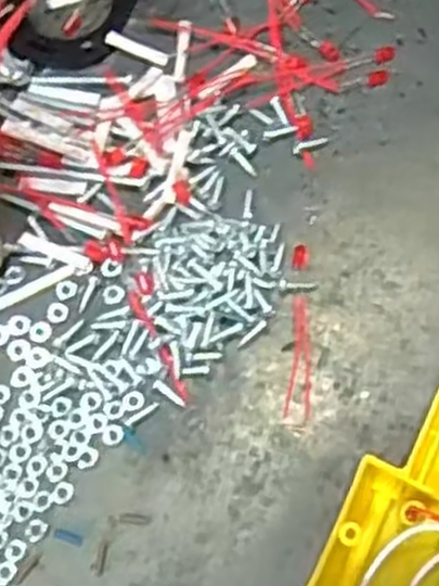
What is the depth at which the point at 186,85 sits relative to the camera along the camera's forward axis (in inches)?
13.45

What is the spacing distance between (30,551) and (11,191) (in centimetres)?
13.1

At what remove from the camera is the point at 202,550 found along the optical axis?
0.966 feet

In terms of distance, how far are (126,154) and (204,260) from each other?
5.3cm

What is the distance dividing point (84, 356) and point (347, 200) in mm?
114

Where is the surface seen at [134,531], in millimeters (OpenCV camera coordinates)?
(-28, 80, 299)

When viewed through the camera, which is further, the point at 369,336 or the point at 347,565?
the point at 369,336

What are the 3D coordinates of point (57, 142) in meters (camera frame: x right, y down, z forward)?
(-0.062, -0.058, 0.335)

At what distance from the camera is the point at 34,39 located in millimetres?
353

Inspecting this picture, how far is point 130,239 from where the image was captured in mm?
323

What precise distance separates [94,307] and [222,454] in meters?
0.071

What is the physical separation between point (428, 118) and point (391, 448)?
0.132 meters

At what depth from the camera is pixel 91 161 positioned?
0.332 meters

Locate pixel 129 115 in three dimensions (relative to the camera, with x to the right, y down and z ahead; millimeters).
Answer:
(-35, -70, 337)

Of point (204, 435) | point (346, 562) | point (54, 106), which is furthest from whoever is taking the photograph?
point (54, 106)

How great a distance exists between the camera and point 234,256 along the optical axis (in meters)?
0.319

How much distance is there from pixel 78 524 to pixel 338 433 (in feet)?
0.308

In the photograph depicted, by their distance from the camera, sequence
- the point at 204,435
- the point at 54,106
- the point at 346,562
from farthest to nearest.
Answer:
the point at 54,106
the point at 204,435
the point at 346,562

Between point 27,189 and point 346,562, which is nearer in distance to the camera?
point 346,562

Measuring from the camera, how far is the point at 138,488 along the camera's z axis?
0.302 m

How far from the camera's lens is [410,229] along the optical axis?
32.1cm

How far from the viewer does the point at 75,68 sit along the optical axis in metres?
0.347

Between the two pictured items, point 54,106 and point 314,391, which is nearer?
point 314,391
